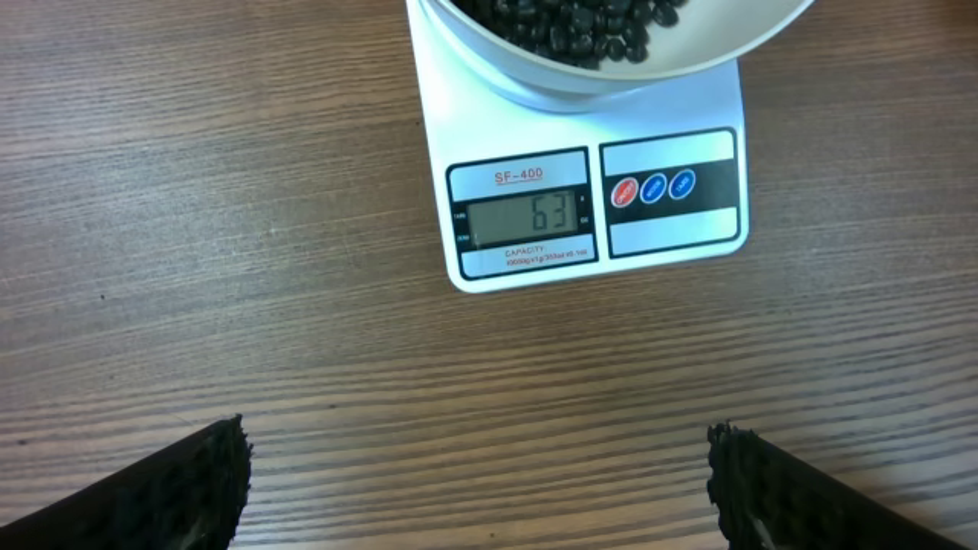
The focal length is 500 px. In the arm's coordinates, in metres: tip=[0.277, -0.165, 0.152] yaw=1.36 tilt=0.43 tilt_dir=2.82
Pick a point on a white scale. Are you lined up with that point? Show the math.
White scale: pixel (673, 245)
Spot straight below the gripper: (471, 331)
Gap right in the picture ≈ 0.099 m
Gap up in the picture ≈ 0.046 m
Picture right, in the arm's axes = (cos(yaw), sin(yaw)) = (cos(1.36), sin(1.36)) = (0.209, 0.978)
Picture up, in the arm's axes = (-sin(yaw), cos(yaw)) = (-0.978, 0.209)
Move = gap right × picture right + gap up × picture up = 0.099 × (0.209, 0.978) + 0.046 × (-0.978, 0.209) = (-0.024, 0.106) m
Goal = tip + move = (0.277, -0.165) + (-0.024, 0.106) = (0.253, -0.059) m
Length of the move = √((-0.024)² + 0.106²) = 0.109 m
Lined up (within 0.02 m)? 0.109 ≥ 0.02, so no
